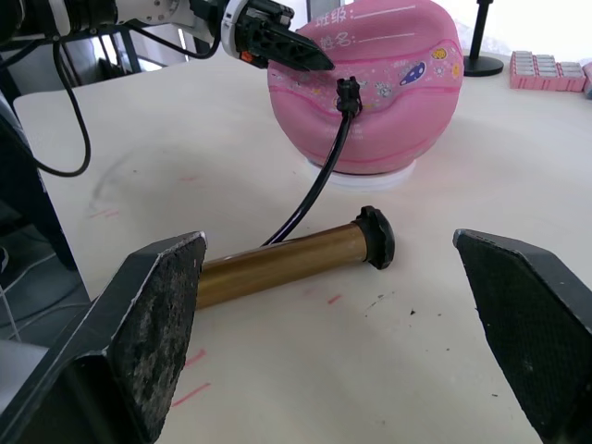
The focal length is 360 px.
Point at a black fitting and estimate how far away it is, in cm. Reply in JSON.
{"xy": [376, 230], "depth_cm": 24.9}
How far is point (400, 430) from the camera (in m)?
0.168
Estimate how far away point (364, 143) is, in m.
0.293
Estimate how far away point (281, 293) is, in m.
0.243
